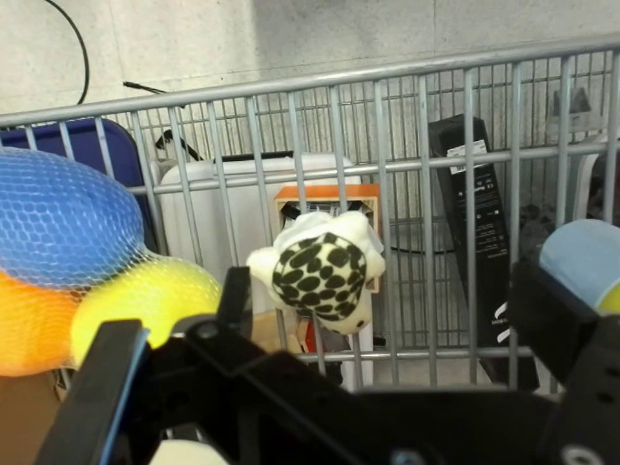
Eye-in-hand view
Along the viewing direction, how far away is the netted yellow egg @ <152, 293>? 0.213 metres
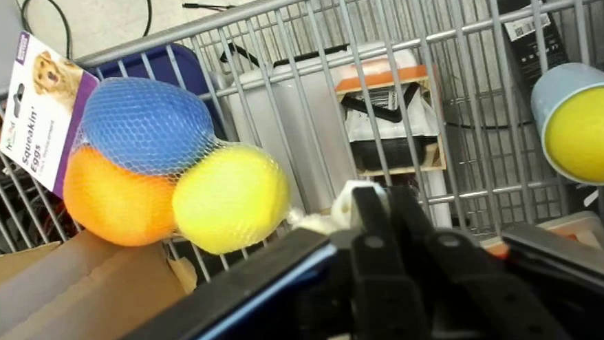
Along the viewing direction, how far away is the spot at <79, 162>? 0.331 metres
